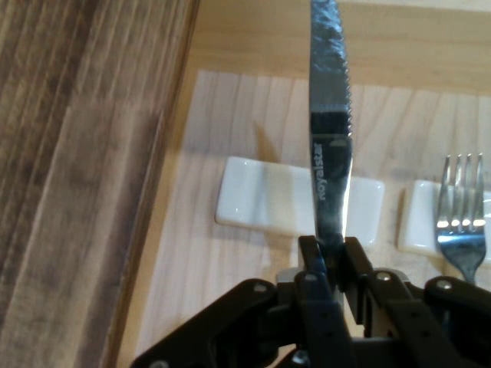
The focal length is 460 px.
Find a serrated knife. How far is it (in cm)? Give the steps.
Pixel: (331, 149)
Endpoints: (311, 145), (351, 144)
Apparent size = sqrt((351 - 311)^2 + (145 - 144)^2) = 40 px
Physical size: about 1.4 cm
Depth = focal length * physical size / apparent size = 460 * 1.4 / 40 = 16.1 cm
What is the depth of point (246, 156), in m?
0.327
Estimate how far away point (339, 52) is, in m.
0.159
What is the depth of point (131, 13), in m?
0.244
